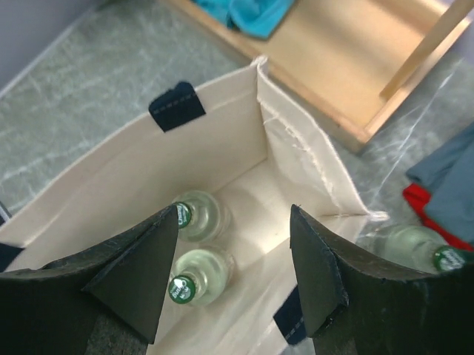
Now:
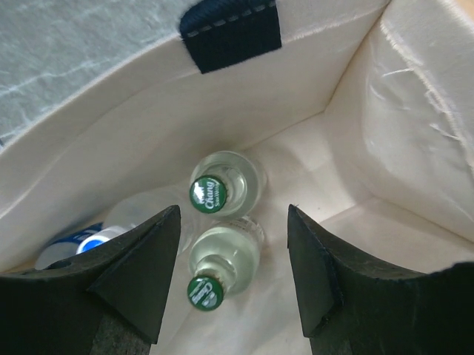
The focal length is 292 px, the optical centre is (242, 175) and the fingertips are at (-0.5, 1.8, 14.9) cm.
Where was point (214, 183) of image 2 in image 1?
[182, 206]
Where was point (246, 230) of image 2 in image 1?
[217, 252]
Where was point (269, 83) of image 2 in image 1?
[209, 136]
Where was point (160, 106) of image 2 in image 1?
[141, 156]
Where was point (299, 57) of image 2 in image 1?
[221, 119]
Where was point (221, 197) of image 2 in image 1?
[188, 216]
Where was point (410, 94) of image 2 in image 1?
[282, 131]
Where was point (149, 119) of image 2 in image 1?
[135, 166]
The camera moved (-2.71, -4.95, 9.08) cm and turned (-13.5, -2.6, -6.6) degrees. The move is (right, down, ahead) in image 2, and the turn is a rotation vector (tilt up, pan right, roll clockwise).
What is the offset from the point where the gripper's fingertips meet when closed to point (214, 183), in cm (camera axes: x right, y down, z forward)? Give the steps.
Same point in image 1: (182, 206)
Lens distortion: small
With the camera's turn undone = (182, 206) rotated by (13.5, 2.6, 6.6) degrees = (196, 131)
Parallax in y = 131 - 183 = -52 px
Pixels from centre = 131 - 175 = -44 px
Depth = (focal length * move down - pixels from centre * move ahead) / parallax = (292 * (-4.95) - (-44) * 9.08) / (-52) = (-1445.4 - (-399.52)) / (-52) = -1045.88 / (-52) = 20.1 cm
Right of the camera = (x - centre x) * depth / focal length = (214 - 242) * 20.1 / 292 = -1.9 cm
Down from the camera = (y - centre y) * depth / focal length = (183 - 175) * 20.1 / 292 = 0.6 cm
Offset = (right, down, depth) - fingertips = (-1.9, 0.6, 20.1) - (-0.5, 1.8, 14.9) = (-1.4, -1.2, 5.2) cm
Is that point where the fingertips would close? no
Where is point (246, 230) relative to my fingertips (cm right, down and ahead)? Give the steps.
Same point in image 1: (217, 252)
Lens distortion: small
With the camera's turn undone = (217, 252) rotated by (13.5, 2.6, 6.6) degrees = (226, 179)
Parallax in y = 179 - 230 = -51 px
Pixels from centre = 179 - 175 = 4 px
Depth = (focal length * move down - pixels from centre * move ahead) / parallax = (292 * (-4.95) - 4 * 9.08) / (-51) = (-1445.4 - 36.32) / (-51) = -1481.72 / (-51) = 29.1 cm
Right of the camera = (x - centre x) * depth / focal length = (246 - 242) * 29.1 / 292 = 0.4 cm
Down from the camera = (y - centre y) * depth / focal length = (230 - 175) * 29.1 / 292 = 5.5 cm
Offset = (right, down, depth) - fingertips = (0.4, 5.5, 29.1) - (-0.5, 1.8, 14.9) = (0.9, 3.7, 14.2) cm
Is that point where the fingertips would close? no
